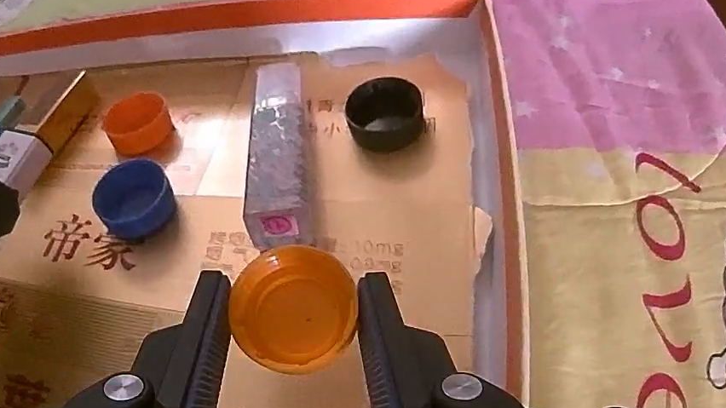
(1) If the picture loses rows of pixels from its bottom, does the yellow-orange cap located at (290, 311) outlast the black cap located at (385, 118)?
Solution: no
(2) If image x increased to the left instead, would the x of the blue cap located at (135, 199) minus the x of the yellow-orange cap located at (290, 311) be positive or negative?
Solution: positive
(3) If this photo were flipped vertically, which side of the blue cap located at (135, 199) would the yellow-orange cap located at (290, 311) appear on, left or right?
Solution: right
